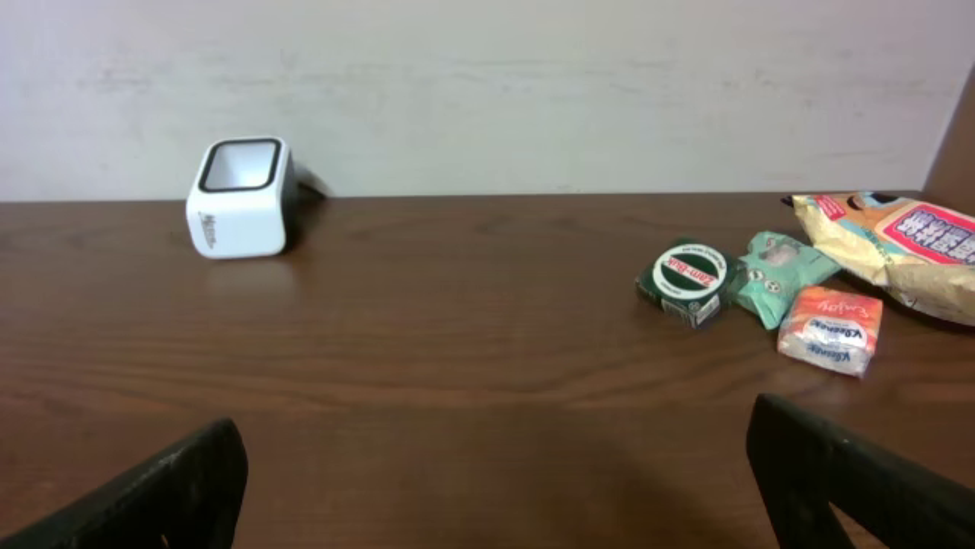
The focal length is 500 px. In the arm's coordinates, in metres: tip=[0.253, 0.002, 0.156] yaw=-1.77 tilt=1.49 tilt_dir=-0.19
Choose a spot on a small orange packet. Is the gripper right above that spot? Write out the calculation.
Small orange packet: pixel (831, 327)
Going straight down, the gripper lands: below the image
Offset right in the image ≈ 0.240 m
Offset up in the image ≈ 0.216 m
Image right, in the arm's axes = (cos(yaw), sin(yaw)) = (cos(-1.77), sin(-1.77)) = (-0.198, -0.980)
Image up, in the arm's axes = (-sin(yaw), cos(yaw)) = (0.980, -0.198)
Move = offset right × image right + offset up × image up = 0.240 × (-0.198, -0.980) + 0.216 × (0.980, -0.198) = (0.164, -0.278) m
New position = tip + move = (0.253, 0.002) + (0.164, -0.278) = (0.417, -0.276) m
Distance to move = √(0.164² + (-0.278)²) = 0.323 m
Lined up (within 0.02 m)? 0.323 ≥ 0.02, so no
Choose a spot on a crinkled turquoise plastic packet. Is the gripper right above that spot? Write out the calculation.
Crinkled turquoise plastic packet: pixel (786, 264)
Going straight down, the gripper lands: below the image
Offset right in the image ≈ 0.251 m
Offset up in the image ≈ 0.299 m
Image right, in the arm's axes = (cos(yaw), sin(yaw)) = (cos(-1.77), sin(-1.77)) = (-0.198, -0.980)
Image up, in the arm's axes = (-sin(yaw), cos(yaw)) = (0.980, -0.198)
Move = offset right × image right + offset up × image up = 0.251 × (-0.198, -0.980) + 0.299 × (0.980, -0.198) = (0.243, -0.305) m
New position = tip + move = (0.253, 0.002) + (0.243, -0.305) = (0.496, -0.303) m
Distance to move = √(0.243² + (-0.305)²) = 0.390 m
Lined up (within 0.02 m)? 0.390 ≥ 0.02, so no
